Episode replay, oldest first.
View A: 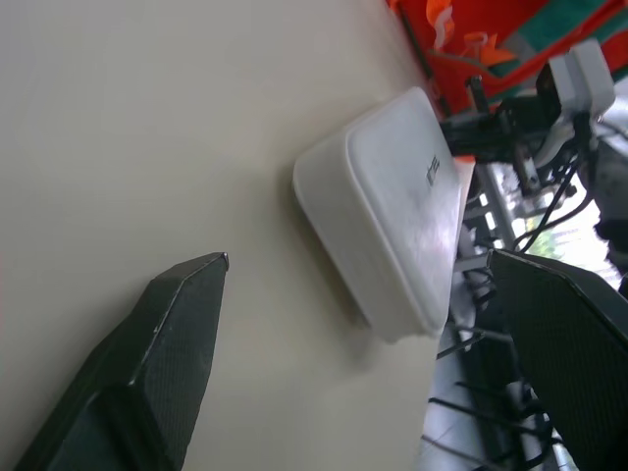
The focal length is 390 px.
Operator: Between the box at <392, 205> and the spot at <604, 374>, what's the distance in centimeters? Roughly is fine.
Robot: About 8 cm.
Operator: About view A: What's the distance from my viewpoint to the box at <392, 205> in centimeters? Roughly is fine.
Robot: Looks like 14 cm.
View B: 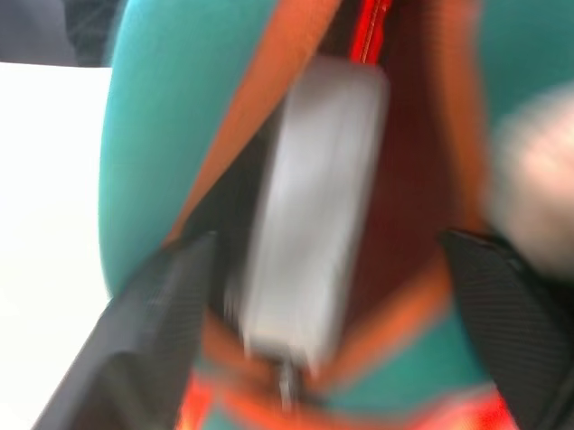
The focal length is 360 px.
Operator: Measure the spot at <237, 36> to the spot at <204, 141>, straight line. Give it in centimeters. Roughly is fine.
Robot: Around 2 cm, point to point.
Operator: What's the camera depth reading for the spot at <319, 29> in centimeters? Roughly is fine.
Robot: I'd say 6 cm.
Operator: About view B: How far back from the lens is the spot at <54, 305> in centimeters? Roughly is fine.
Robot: Roughly 24 cm.
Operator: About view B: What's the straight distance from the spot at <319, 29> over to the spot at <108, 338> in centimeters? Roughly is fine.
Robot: I get 6 cm.
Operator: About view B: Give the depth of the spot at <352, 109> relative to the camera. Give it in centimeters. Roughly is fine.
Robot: Approximately 9 cm.
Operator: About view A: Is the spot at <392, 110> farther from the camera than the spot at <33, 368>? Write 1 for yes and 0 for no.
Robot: 1
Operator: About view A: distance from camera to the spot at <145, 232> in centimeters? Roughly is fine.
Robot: 10 cm, roughly.
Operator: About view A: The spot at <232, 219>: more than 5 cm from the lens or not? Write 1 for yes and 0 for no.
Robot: 1
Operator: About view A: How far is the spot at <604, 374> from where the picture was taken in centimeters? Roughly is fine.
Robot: The spot at <604, 374> sits about 6 cm away.
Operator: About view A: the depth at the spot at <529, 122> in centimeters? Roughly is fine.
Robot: Approximately 27 cm.
